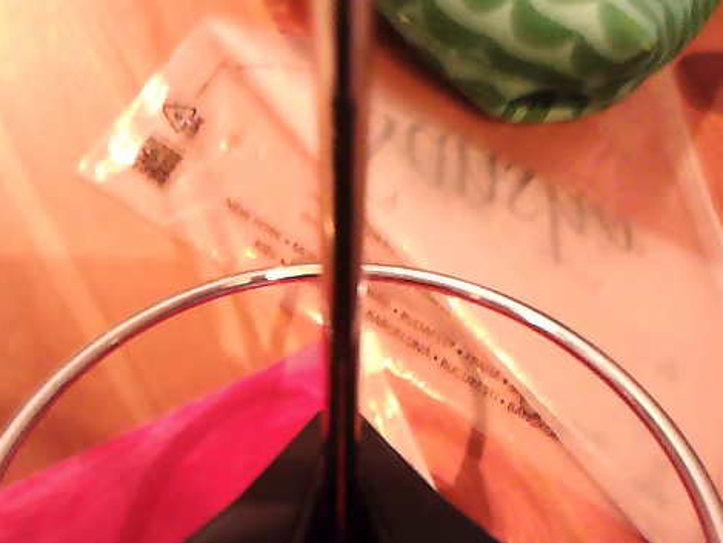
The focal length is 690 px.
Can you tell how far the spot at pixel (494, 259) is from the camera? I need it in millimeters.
231

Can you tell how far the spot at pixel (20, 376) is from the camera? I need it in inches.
7.1

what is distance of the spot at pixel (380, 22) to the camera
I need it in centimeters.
24.5

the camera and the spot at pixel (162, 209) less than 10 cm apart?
nope

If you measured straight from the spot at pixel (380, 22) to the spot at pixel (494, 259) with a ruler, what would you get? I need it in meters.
0.091

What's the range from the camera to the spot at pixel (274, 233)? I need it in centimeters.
21.3

